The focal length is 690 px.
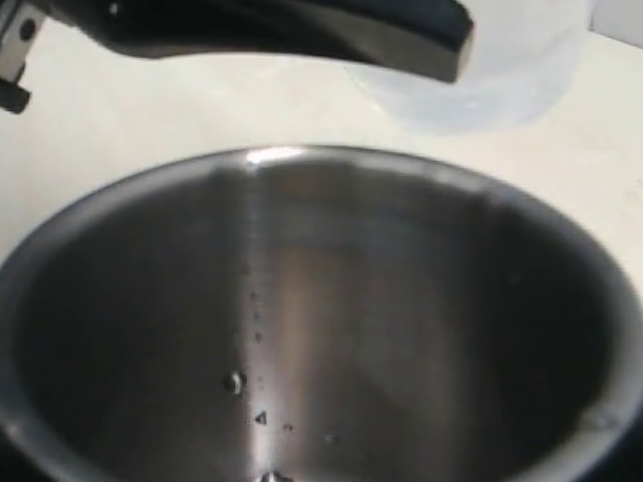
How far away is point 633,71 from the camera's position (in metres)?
0.41

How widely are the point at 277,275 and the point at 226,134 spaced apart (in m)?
0.19

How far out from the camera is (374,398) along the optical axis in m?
0.13

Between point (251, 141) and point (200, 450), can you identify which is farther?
point (251, 141)

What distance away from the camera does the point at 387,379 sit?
0.13 metres

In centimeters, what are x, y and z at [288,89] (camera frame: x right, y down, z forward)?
(-1.7, -7.9, 35.9)

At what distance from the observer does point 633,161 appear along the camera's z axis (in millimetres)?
304

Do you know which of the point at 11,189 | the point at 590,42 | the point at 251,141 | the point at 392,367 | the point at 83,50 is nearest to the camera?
the point at 392,367

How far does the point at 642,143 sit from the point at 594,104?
0.05 meters

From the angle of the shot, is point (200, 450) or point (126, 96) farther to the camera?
point (126, 96)

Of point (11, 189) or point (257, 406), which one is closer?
point (257, 406)

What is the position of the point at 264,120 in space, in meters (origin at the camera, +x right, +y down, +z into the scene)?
(-0.027, -0.057, 0.322)

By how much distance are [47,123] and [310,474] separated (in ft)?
0.77

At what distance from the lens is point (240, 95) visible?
0.35m

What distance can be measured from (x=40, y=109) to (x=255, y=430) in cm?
24.5

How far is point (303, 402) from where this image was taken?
0.13 meters

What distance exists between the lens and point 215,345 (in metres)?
0.12

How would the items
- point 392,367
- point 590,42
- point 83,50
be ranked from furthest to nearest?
1. point 590,42
2. point 83,50
3. point 392,367

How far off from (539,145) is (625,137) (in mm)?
44

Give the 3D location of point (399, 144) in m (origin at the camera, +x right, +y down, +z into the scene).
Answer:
(0.034, -0.042, 0.305)

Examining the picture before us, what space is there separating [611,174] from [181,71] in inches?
8.71

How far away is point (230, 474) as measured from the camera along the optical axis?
0.427 ft

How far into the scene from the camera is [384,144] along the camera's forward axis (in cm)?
30.5
